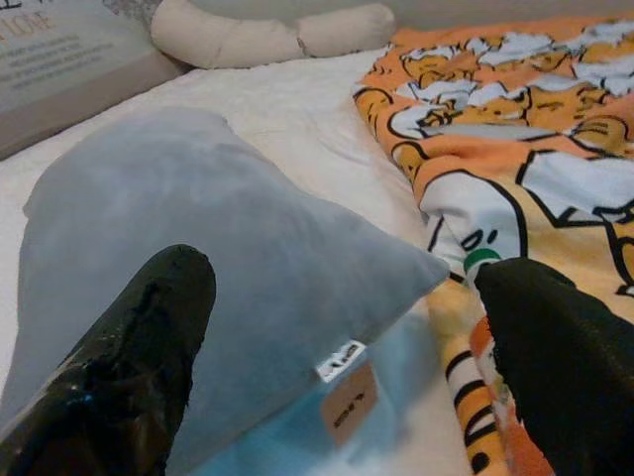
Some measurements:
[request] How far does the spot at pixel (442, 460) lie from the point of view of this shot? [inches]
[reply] About 9.4 in from the camera.
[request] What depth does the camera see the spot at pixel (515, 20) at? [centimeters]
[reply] The depth is 104.0 cm.
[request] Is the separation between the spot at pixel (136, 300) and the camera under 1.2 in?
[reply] no
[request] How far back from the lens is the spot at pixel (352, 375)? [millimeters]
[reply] The camera is 232 mm from the spot at pixel (352, 375).
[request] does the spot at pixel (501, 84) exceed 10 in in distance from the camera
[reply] yes
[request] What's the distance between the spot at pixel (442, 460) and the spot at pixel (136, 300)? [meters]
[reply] Just about 0.231 m.
